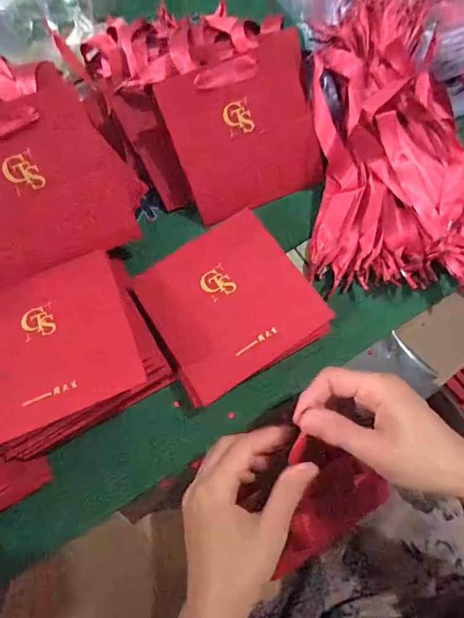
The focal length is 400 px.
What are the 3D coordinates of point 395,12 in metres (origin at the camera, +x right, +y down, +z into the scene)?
(0.169, -0.307, 0.409)

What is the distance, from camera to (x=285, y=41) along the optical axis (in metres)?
0.39

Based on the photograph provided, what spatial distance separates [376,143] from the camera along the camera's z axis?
1.273ft

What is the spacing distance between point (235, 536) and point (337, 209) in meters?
0.30

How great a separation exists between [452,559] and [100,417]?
0.39m

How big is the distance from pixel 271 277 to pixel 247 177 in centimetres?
12.1

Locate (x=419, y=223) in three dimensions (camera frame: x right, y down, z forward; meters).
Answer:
(0.182, -0.083, 0.384)

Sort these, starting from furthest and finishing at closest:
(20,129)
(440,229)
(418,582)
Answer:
(418,582)
(440,229)
(20,129)

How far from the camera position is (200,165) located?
1.333ft

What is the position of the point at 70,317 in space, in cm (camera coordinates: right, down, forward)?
(-14.0, 0.8, 34.2)

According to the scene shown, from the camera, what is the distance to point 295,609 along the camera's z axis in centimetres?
38.2

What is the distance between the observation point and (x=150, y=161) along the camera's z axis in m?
0.41

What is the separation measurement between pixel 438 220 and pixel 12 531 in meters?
0.49

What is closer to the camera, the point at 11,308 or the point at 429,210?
the point at 11,308

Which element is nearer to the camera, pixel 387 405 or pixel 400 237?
pixel 387 405

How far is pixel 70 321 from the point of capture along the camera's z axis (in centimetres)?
34.1

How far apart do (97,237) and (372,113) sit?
28.5 cm

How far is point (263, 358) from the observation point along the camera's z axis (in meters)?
0.35

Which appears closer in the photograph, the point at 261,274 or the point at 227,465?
the point at 227,465

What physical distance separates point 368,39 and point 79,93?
0.33m

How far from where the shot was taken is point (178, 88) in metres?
0.37

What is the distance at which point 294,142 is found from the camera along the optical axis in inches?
16.11

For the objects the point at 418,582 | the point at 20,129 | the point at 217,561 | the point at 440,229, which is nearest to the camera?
the point at 217,561
